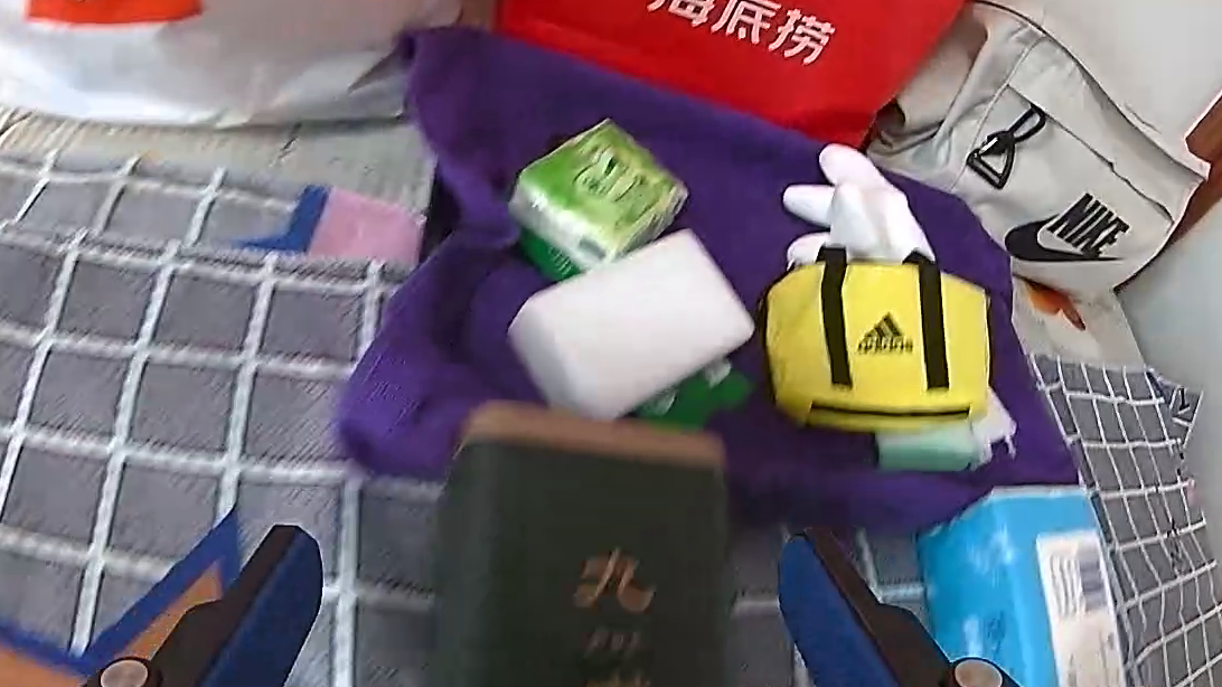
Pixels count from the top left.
Q: When the wrist drifts right in the image from above the yellow pouch at (870,346), is it going away from or toward the white sponge block at (614,336)?
A: away from
Q: Suppose you trimmed away the left half of the picture. Would most of the grey Nike bag at (1006,123) remain?
A: yes
Q: Which side of the image centre has room free of the yellow pouch at (870,346), right or left?
A: left
